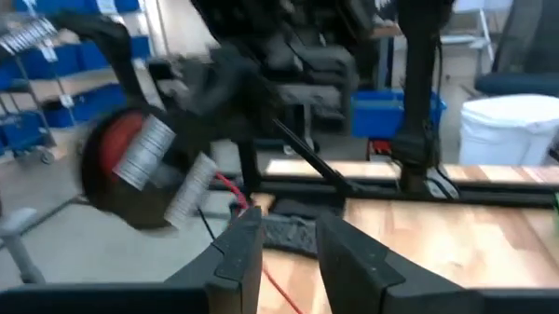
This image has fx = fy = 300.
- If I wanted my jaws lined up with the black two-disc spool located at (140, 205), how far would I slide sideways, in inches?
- 2.7 inches to the left
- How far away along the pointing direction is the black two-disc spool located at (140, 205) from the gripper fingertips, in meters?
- 0.032 meters
